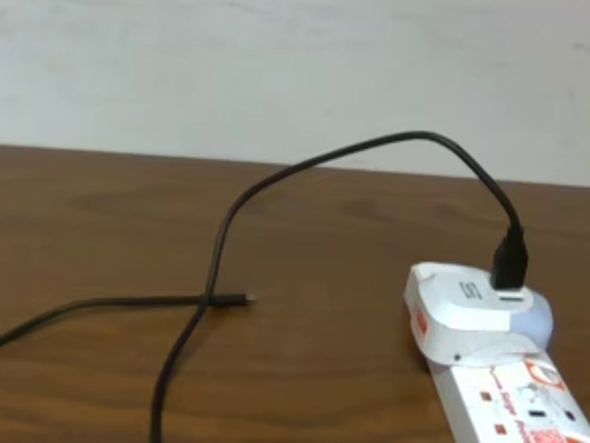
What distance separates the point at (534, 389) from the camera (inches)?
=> about 12.7 in
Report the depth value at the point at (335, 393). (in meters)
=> about 0.349 m
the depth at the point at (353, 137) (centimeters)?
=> about 60.6 cm
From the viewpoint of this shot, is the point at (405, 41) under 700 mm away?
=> yes
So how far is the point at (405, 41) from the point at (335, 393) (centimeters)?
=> about 33.8 cm
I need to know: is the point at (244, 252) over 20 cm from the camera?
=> yes
